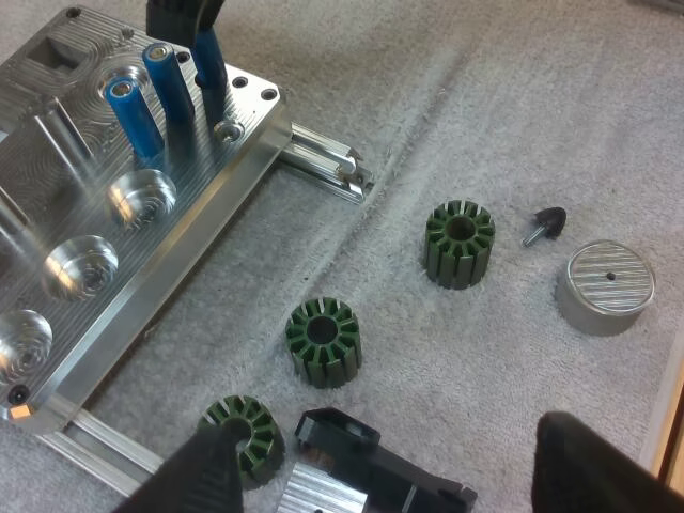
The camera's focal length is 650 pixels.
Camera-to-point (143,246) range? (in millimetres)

344 mm

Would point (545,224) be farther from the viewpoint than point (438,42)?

no

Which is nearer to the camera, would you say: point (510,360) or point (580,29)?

point (510,360)

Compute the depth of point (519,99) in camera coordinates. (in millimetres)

451 mm

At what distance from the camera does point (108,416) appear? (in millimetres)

354 mm

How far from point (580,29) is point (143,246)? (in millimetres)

351 mm

